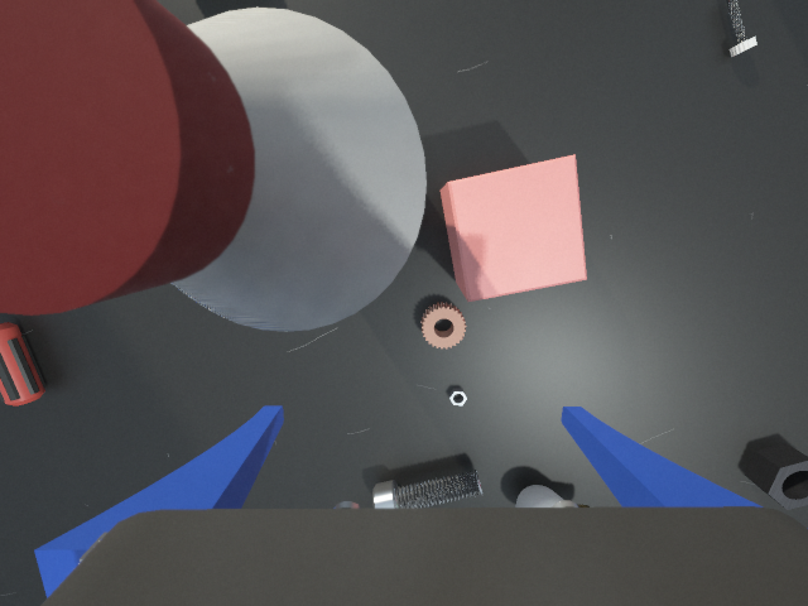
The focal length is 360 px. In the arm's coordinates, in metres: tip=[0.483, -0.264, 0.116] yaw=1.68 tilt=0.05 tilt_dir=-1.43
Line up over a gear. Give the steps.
Gear: pixel (447, 335)
Going straight down, the gripper lands at: (420, 321)
Gap right in the picture ≈ 0.016 m
Gap up in the picture ≈ -0.006 m
Picture right, in the arm's axes = (cos(yaw), sin(yaw)) = (cos(1.68), sin(1.68)) = (-0.109, 0.994)
Picture up, in the arm's axes = (-sin(yaw), cos(yaw)) = (-0.994, -0.109)
Move = gap right × picture right + gap up × picture up = 0.016 × (-0.109, 0.994) + (-0.006) × (-0.994, -0.109) = (0.004, 0.017) m
Goal = tip + move = (0.483, -0.264) + (0.004, 0.017) = (0.487, -0.247) m
Length of the move = √(0.004² + 0.017²) = 0.017 m
Lined up already (within 0.02 m)? 0.017 < 0.02, so yes
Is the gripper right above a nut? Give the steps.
Nut: pixel (457, 400)
Going straight down, the gripper lands at: (420, 321)
Gap right in the picture ≈ 0.025 m
Gap up in the picture ≈ -0.052 m
Picture right, in the arm's axes = (cos(yaw), sin(yaw)) = (cos(1.68), sin(1.68)) = (-0.109, 0.994)
Picture up, in the arm's axes = (-sin(yaw), cos(yaw)) = (-0.994, -0.109)
Move = gap right × picture right + gap up × picture up = 0.025 × (-0.109, 0.994) + (-0.052) × (-0.994, -0.109) = (0.049, 0.031) m
Goal = tip + move = (0.483, -0.264) + (0.049, 0.031) = (0.532, -0.233) m
Length of the move = √(0.049² + 0.031²) = 0.058 m
Lined up (within 0.02 m)? 0.058 ≥ 0.02, so no
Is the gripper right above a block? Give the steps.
Block: pixel (515, 229)
Going straight down, the gripper lands at: (420, 321)
Gap right in the picture ≈ 0.039 m
Gap up in the picture ≈ 0.058 m
Picture right, in the arm's axes = (cos(yaw), sin(yaw)) = (cos(1.68), sin(1.68)) = (-0.109, 0.994)
Picture up, in the arm's axes = (-sin(yaw), cos(yaw)) = (-0.994, -0.109)
Move = gap right × picture right + gap up × picture up = 0.039 × (-0.109, 0.994) + 0.058 × (-0.994, -0.109) = (-0.062, 0.032) m
Goal = tip + move = (0.483, -0.264) + (-0.062, 0.032) = (0.421, -0.232) m
Length of the move = √((-0.062)² + 0.032²) = 0.070 m
Lined up (within 0.02 m)? 0.070 ≥ 0.02, so no
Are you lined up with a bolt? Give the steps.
Bolt: pixel (426, 491)
Going straight down, the gripper lands at: (420, 321)
Gap right in the picture ≈ 0.006 m
Gap up in the picture ≈ -0.107 m
Picture right, in the arm's axes = (cos(yaw), sin(yaw)) = (cos(1.68), sin(1.68)) = (-0.109, 0.994)
Picture up, in the arm's axes = (-sin(yaw), cos(yaw)) = (-0.994, -0.109)
Move = gap right × picture right + gap up × picture up = 0.006 × (-0.109, 0.994) + (-0.107) × (-0.994, -0.109) = (0.106, 0.018) m
Goal = tip + move = (0.483, -0.264) + (0.106, 0.018) = (0.589, -0.246) m
Length of the move = √(0.106² + 0.018²) = 0.108 m
Lined up (within 0.02 m)? 0.108 ≥ 0.02, so no
